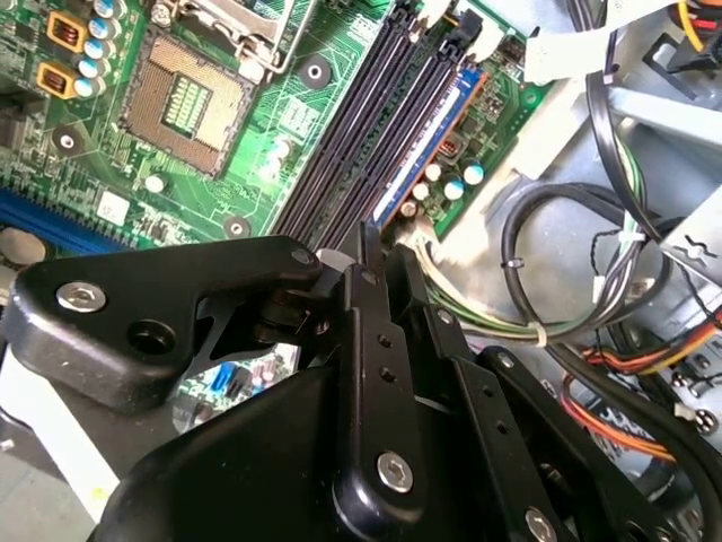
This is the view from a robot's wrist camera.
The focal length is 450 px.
- What distance is the spot at 635,437 from the camera at (m)? Answer in a sentence.
- The picture puts the spot at 635,437 at a depth of 0.194 m.
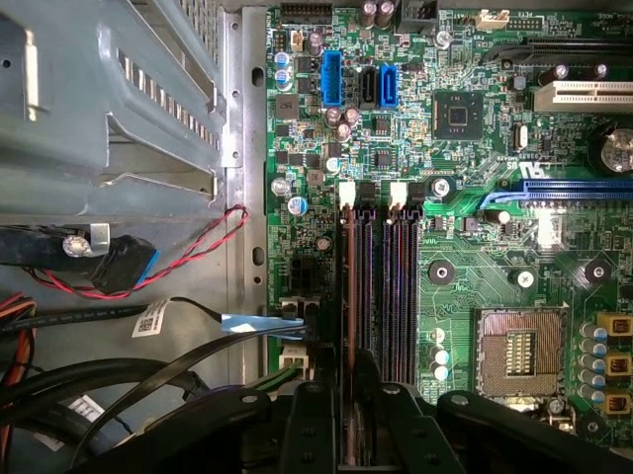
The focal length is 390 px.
- What distance is the spot at 273,142 from the camera at (m)? Answer in a sentence.
- The picture puts the spot at 273,142 at a depth of 0.175 m.
